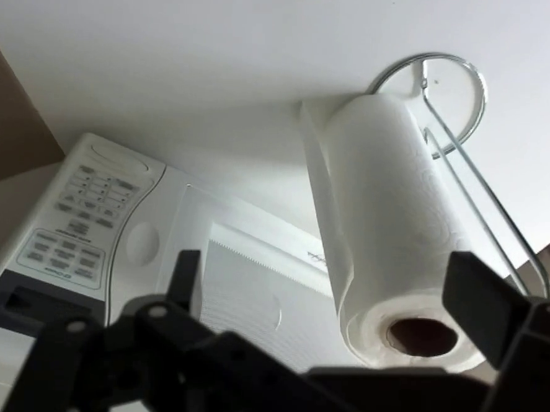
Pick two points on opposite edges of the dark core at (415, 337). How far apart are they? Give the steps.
Actual size ≈ 4.2 cm
Endpoints: (390, 337), (457, 337)
Size in the image = 457 − 390 = 67 px
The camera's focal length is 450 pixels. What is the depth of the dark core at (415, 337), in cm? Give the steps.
Depth = focal length × actual size ÷ size in the image = 450 × 4.2 ÷ 67 = 28.2 cm
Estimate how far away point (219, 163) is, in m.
0.547
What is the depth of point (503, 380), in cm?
8.3
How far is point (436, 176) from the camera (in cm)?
37.1
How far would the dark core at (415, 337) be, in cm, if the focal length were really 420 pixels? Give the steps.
Depth = focal length × actual size ÷ size in the image = 420 × 4.2 ÷ 67 = 26.3 cm
